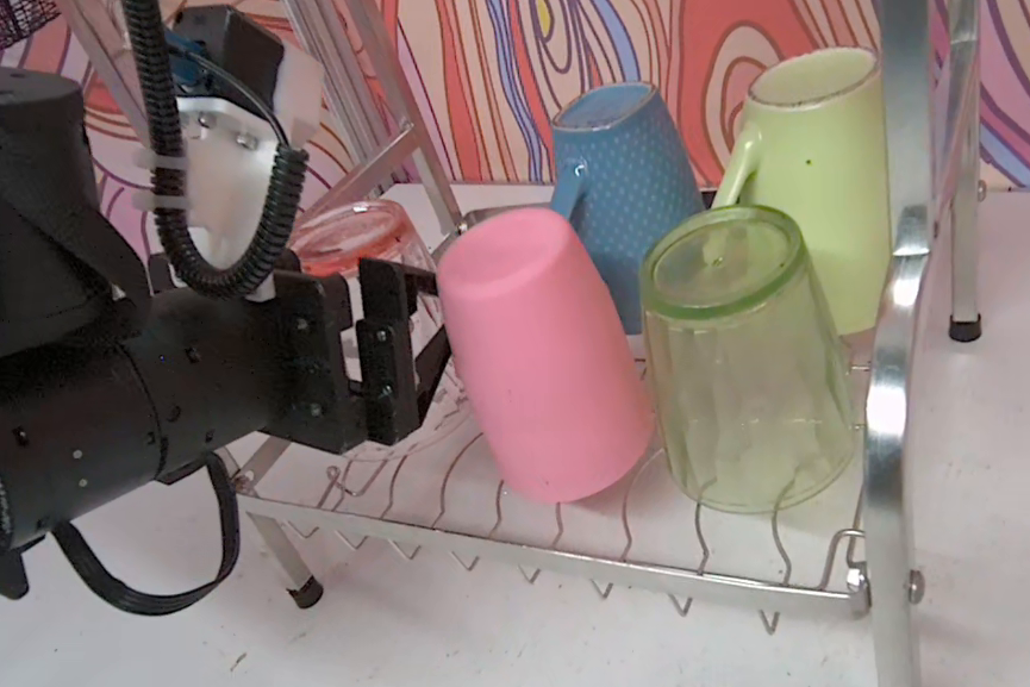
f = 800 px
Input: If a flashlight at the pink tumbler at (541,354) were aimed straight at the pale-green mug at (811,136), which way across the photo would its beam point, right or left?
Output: right
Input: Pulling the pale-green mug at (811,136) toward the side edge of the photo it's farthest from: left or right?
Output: left
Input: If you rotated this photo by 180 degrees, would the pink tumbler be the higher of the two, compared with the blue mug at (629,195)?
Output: yes
